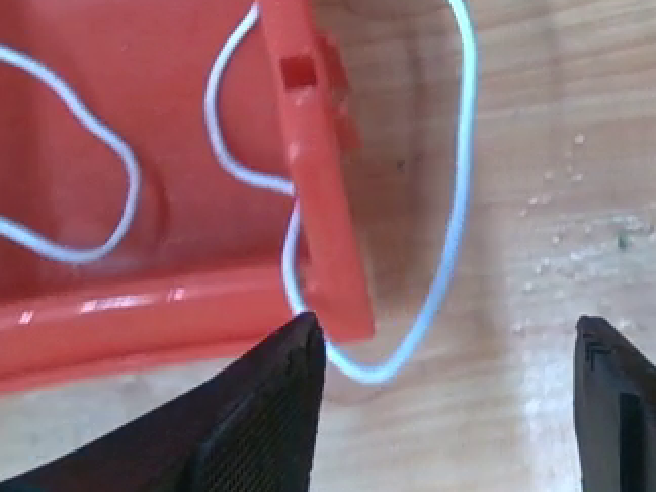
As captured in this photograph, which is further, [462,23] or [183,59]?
[183,59]

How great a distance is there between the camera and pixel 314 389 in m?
0.142

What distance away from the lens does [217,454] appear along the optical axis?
0.092 meters

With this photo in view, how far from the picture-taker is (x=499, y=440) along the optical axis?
0.792ft

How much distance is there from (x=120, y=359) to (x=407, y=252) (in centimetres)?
8.0

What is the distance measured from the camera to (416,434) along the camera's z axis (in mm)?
245

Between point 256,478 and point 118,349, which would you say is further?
point 118,349

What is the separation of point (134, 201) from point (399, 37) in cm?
8.7

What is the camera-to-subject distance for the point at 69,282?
0.251 meters

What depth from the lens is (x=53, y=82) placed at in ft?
0.843

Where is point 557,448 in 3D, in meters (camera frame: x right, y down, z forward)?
(0.065, 0.057, 0.239)

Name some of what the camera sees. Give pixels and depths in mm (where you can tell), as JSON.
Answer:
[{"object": "thin white cable", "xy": [468, 108]}, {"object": "red bin", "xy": [82, 320], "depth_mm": 213}]

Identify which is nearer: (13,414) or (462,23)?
(462,23)

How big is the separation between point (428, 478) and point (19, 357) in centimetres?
10.9

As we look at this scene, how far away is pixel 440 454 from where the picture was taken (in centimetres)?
24.4

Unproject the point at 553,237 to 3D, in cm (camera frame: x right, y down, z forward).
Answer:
(6.4, -0.2, 24.1)

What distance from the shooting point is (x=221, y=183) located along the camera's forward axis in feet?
0.826

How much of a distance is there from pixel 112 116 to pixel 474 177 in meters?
0.103
